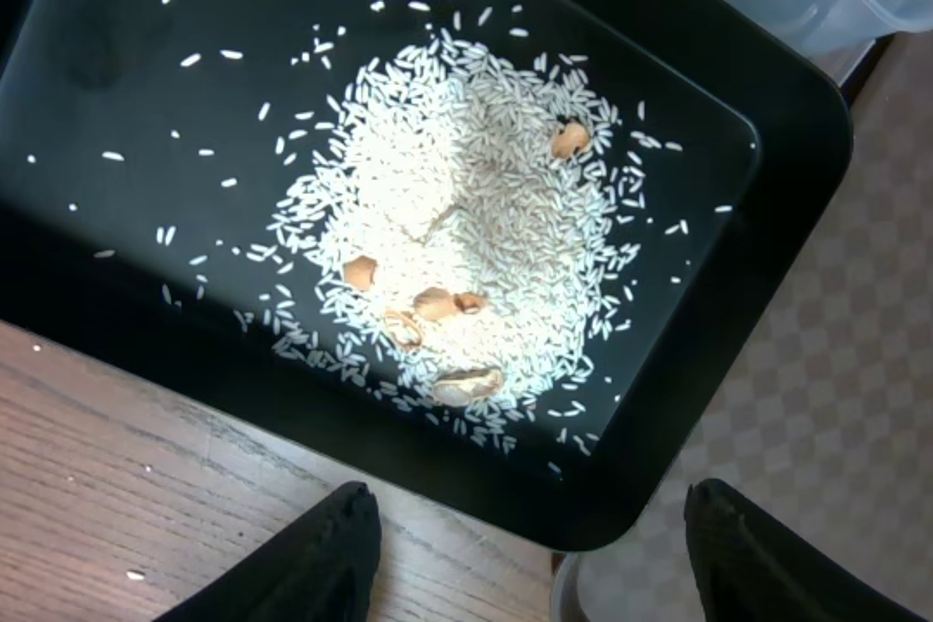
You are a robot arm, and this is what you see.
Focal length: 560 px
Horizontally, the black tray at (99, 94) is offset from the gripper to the left.
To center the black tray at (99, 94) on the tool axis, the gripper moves 5.7 inches to the left and 2.2 inches up.
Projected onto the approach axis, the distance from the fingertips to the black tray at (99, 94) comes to 5.1 inches.
